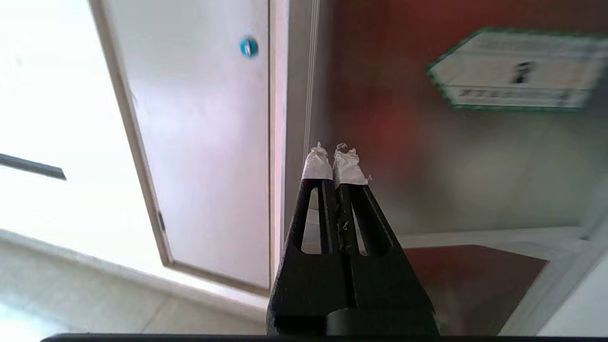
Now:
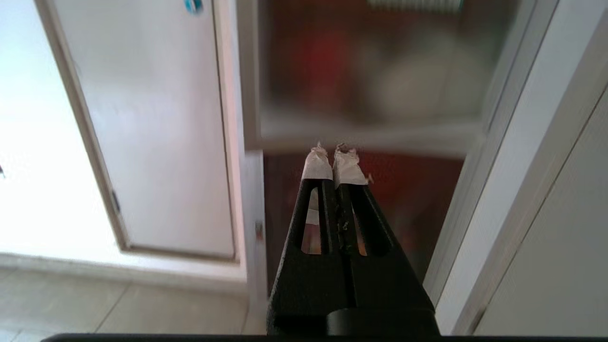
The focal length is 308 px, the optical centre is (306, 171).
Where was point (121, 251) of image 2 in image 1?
[164, 265]
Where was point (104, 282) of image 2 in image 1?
[146, 290]
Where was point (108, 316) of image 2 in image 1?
[146, 327]
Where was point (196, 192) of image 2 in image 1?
[237, 225]
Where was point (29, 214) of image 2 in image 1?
[86, 220]
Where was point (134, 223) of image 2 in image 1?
[176, 242]
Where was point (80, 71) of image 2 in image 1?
[135, 102]
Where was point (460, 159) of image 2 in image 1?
[544, 261]
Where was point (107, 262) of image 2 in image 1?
[151, 273]
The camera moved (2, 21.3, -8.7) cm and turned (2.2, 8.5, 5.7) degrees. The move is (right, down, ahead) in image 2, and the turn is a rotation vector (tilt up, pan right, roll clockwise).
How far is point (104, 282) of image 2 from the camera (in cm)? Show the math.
Same point in image 1: (146, 290)
Lens distortion: small
With the camera's turn undone = (146, 290) rotated by (-2.2, -8.5, -5.7) degrees = (94, 335)
Disparity in y = 335 - 282 = 53 px
Pixels from centre = 335 - 171 = 164 px
Depth = (focal length · move down - pixels from centre · move ahead) / disparity = (308 · 21.3 - 164 · (-8.7)) / 53 = (6560.4 - (-1426.8)) / 53 = 7987.2 / 53 = 150.7 cm
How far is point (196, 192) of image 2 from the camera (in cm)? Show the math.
Same point in image 1: (237, 225)
Lens distortion: small
With the camera's turn undone = (237, 225) rotated by (-2.2, -8.5, -5.7) degrees = (193, 249)
Disparity in y = 249 - 192 = 57 px
Pixels from centre = 249 - 171 = 78 px
Depth = (focal length · move down - pixels from centre · move ahead) / disparity = (308 · 21.3 - 78 · (-8.7)) / 57 = (6560.4 - (-678.6)) / 57 = 7239 / 57 = 127.0 cm
